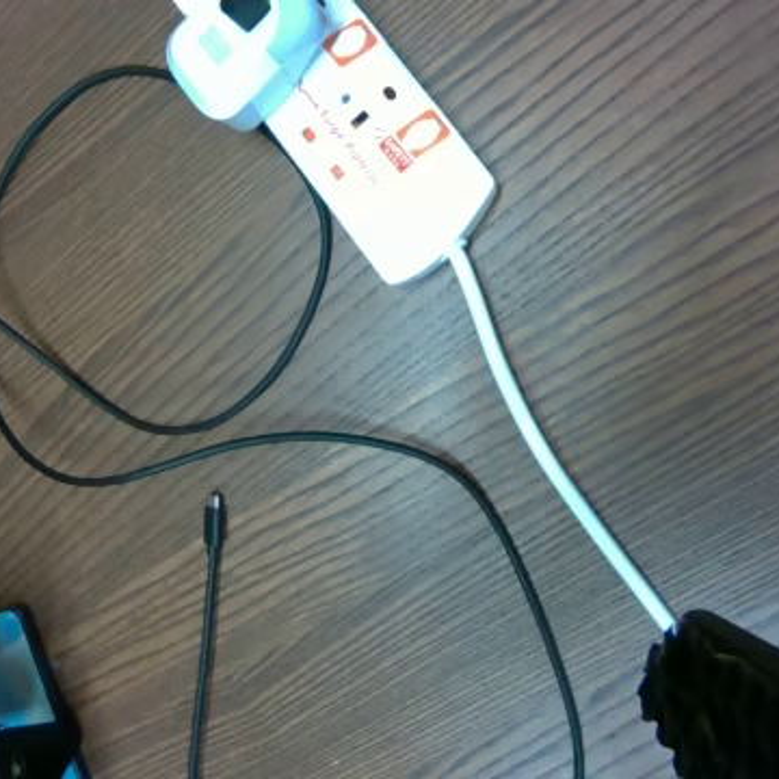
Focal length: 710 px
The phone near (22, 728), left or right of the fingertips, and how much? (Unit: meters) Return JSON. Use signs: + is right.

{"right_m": -0.170}

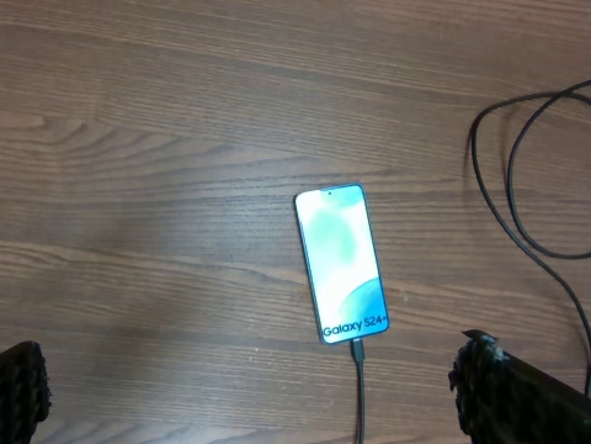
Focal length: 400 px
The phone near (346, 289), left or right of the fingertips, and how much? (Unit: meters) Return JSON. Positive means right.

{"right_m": 0.110}

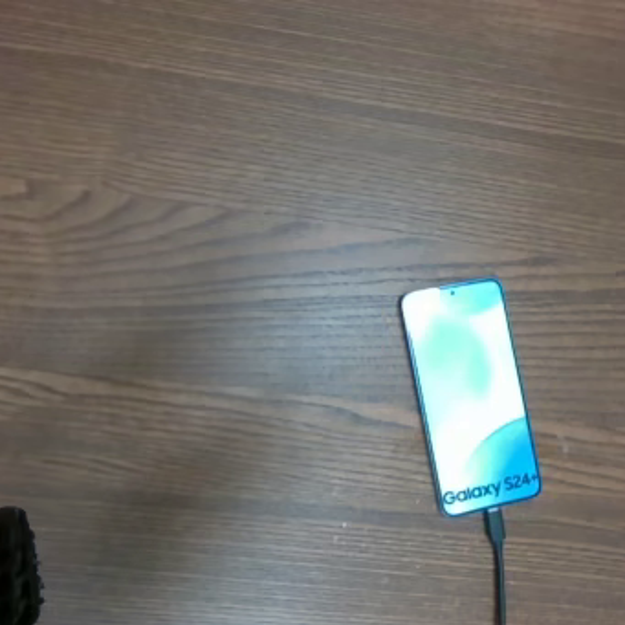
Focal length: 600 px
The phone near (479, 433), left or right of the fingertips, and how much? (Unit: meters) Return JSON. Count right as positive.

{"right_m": 0.108}

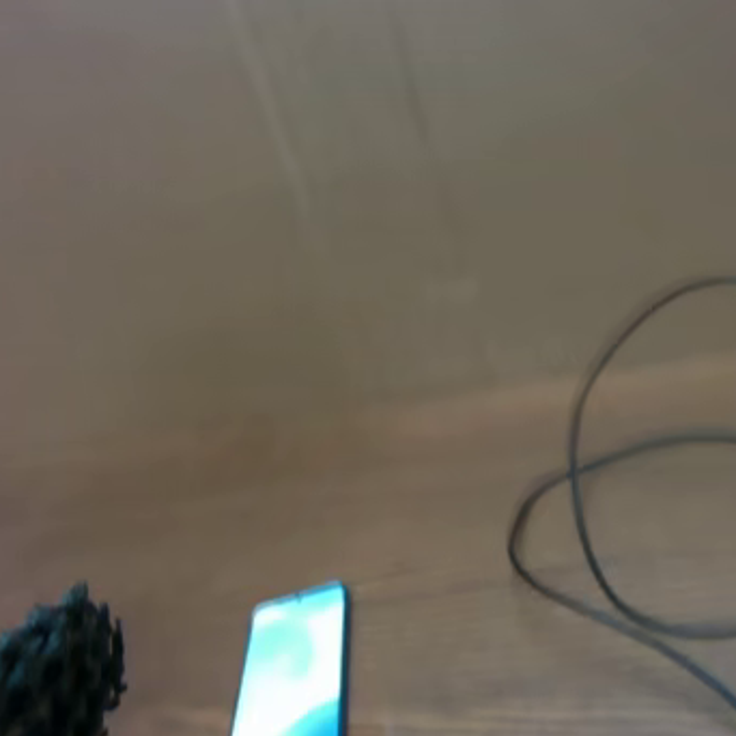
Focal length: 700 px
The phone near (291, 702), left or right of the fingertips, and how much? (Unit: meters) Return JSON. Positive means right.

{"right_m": -0.118}

